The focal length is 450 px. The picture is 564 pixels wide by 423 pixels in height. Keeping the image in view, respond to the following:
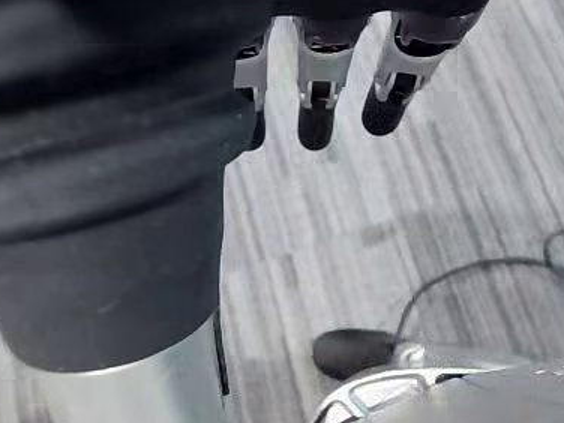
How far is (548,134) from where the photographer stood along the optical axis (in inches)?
23.86

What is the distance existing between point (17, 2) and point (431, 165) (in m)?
0.625

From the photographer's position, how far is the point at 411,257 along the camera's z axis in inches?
23.26

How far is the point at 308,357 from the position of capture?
580 millimetres

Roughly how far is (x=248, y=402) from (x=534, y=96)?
1.806 ft

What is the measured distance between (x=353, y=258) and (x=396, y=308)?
8.3 cm

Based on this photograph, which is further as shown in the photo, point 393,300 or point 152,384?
point 393,300

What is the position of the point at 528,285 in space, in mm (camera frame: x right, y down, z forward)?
(294, 89, 558)

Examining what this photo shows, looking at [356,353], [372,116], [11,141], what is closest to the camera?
[11,141]

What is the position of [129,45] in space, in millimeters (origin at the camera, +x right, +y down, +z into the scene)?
(-14, -15, 42)

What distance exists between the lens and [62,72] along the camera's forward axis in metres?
0.041

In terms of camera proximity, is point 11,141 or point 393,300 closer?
point 11,141

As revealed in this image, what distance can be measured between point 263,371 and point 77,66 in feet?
1.934

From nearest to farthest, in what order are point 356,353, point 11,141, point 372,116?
1. point 11,141
2. point 372,116
3. point 356,353

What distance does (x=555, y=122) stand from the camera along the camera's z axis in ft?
1.998

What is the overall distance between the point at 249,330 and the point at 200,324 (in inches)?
22.18

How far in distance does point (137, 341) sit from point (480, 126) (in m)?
0.647

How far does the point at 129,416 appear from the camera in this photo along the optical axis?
2.39 inches

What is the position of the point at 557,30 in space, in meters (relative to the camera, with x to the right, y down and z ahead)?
(0.369, -0.243, 0.642)

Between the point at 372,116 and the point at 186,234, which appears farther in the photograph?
the point at 372,116

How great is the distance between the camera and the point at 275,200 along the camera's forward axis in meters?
0.648

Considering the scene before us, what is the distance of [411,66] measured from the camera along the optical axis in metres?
0.113

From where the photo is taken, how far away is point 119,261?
49mm
